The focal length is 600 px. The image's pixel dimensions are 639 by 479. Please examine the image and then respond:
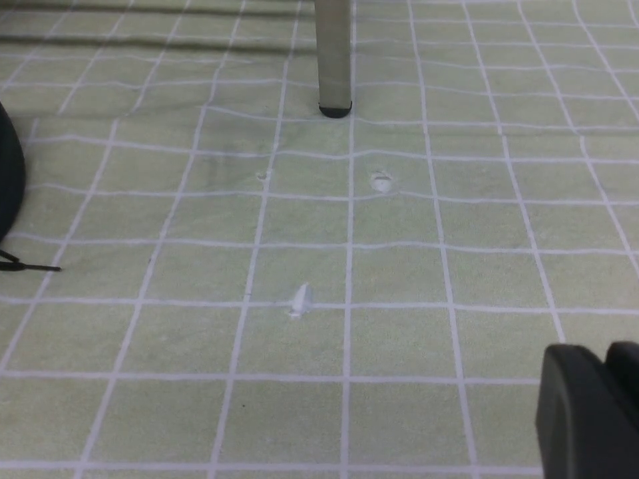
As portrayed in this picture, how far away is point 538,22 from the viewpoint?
509mm

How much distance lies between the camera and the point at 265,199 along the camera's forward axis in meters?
0.35

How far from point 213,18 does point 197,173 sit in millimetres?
217

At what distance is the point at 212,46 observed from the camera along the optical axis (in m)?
0.48

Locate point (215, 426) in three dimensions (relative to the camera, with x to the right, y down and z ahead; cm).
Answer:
(-4.2, 7.6, 24.5)

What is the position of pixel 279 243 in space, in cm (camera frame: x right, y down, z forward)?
(-2.1, 0.2, 32.1)

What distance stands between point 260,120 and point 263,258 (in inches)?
5.12

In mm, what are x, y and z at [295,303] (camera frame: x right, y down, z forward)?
(-12, 31, 291)

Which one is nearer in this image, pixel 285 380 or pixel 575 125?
pixel 285 380

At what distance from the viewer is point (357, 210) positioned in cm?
33.8

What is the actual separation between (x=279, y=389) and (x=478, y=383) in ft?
0.28

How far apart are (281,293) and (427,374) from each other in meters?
0.08

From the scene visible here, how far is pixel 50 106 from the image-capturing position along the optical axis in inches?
16.60

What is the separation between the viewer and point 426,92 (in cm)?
43.1

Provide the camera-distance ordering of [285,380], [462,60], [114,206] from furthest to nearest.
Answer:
1. [462,60]
2. [114,206]
3. [285,380]

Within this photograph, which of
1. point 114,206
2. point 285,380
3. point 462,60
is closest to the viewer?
point 285,380

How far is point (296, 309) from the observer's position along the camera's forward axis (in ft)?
0.94

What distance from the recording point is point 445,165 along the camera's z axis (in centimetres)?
36.7

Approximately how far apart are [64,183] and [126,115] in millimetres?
76

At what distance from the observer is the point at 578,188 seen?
349 mm

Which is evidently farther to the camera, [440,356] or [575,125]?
[575,125]

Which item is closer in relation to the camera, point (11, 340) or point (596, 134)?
point (11, 340)

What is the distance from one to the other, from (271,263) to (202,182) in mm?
81
